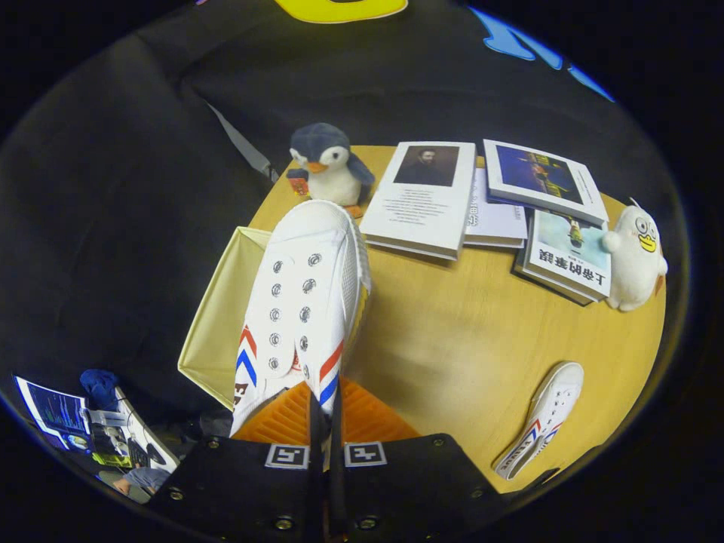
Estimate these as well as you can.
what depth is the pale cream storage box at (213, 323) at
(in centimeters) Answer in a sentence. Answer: The z-distance from the camera to the pale cream storage box at (213, 323) is 33 cm.
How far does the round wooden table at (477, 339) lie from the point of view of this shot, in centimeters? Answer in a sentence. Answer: The round wooden table at (477, 339) lies at roughly 35 cm from the camera.
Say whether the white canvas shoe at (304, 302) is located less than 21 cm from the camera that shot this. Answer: Yes.
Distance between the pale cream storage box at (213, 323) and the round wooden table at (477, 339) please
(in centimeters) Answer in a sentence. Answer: The actual distance between the pale cream storage box at (213, 323) and the round wooden table at (477, 339) is close to 42 cm.
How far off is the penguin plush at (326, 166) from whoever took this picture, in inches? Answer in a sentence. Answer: The penguin plush at (326, 166) appears at a camera distance of 15 in.
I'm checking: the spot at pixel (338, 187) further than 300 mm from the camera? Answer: Yes.
